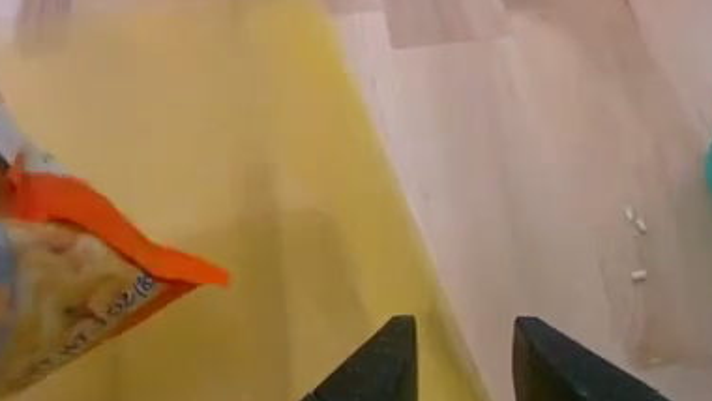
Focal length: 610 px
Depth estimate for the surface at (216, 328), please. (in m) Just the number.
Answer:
0.164
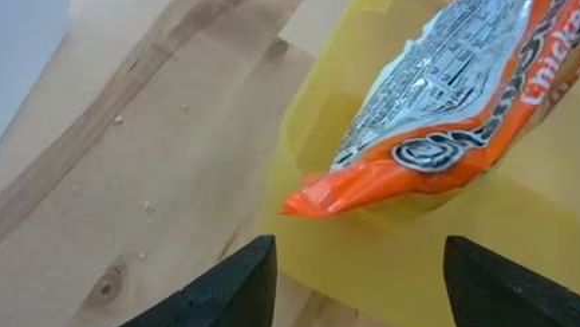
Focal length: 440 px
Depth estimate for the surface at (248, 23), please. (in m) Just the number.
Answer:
0.240
